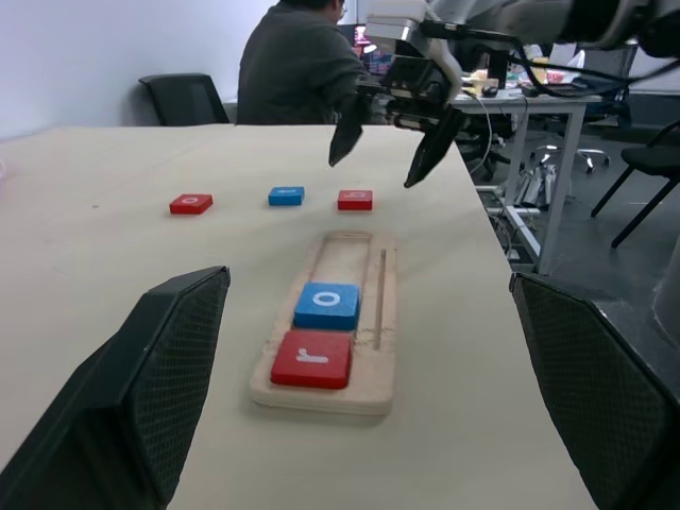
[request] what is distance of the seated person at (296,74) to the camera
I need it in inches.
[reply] Looks like 37.7 inches.
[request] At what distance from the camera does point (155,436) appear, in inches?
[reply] Roughly 2.5 inches from the viewpoint.
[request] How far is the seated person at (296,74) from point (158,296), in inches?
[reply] It comes to 38.8 inches.
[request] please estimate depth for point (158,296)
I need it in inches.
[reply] Looks like 2.9 inches.
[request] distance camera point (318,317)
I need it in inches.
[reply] Around 8.3 inches.
